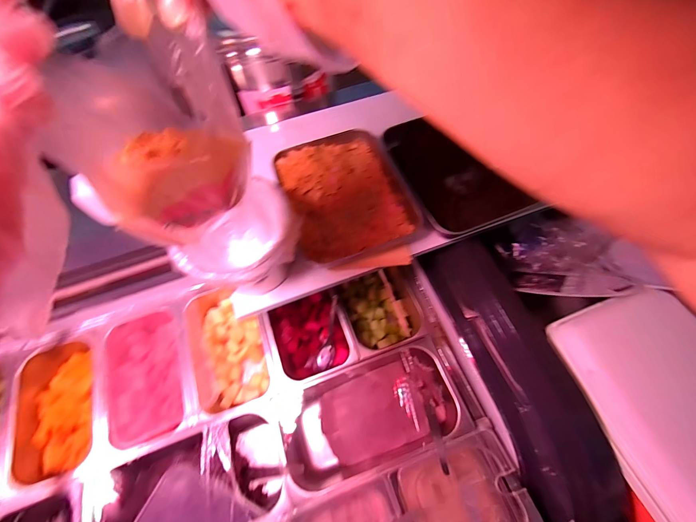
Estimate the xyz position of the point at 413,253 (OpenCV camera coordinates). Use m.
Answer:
(0.105, -0.012, 0.482)

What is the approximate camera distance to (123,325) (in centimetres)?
65.5

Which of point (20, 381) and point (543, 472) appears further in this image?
point (20, 381)

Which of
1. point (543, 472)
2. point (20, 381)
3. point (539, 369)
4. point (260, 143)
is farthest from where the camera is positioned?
point (260, 143)

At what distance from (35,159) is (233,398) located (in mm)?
595

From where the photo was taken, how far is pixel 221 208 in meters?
0.256

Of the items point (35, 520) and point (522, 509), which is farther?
point (35, 520)

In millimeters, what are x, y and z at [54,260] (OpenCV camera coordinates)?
(-142, 0, 146)

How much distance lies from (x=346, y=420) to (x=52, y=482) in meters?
0.512

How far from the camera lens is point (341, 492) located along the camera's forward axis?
0.488 m

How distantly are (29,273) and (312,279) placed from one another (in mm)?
371

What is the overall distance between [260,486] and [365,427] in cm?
23.0

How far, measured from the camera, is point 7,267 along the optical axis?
0.123 m

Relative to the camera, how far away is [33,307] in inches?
5.12

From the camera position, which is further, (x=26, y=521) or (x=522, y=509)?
(x=26, y=521)

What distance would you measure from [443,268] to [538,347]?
0.630 feet

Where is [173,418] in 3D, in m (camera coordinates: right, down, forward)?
(-0.344, 0.311, 0.595)

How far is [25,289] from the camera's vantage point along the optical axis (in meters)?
0.128

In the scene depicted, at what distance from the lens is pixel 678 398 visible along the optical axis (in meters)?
0.373

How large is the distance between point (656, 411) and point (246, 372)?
677mm

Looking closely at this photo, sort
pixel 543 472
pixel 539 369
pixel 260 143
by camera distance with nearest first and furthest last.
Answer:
pixel 539 369
pixel 543 472
pixel 260 143

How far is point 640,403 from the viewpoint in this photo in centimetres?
39.2

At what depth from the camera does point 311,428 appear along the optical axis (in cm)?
60.3
